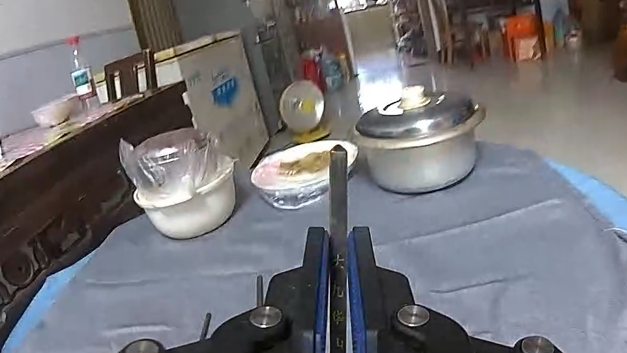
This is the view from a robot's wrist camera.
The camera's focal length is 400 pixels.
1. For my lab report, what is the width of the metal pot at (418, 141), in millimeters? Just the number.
192
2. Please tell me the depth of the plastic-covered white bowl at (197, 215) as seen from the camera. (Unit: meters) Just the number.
0.602
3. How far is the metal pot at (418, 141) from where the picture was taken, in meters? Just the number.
0.553
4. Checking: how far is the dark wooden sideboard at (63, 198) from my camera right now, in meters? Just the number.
0.606
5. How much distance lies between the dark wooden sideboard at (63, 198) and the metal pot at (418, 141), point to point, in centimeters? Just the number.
62.2
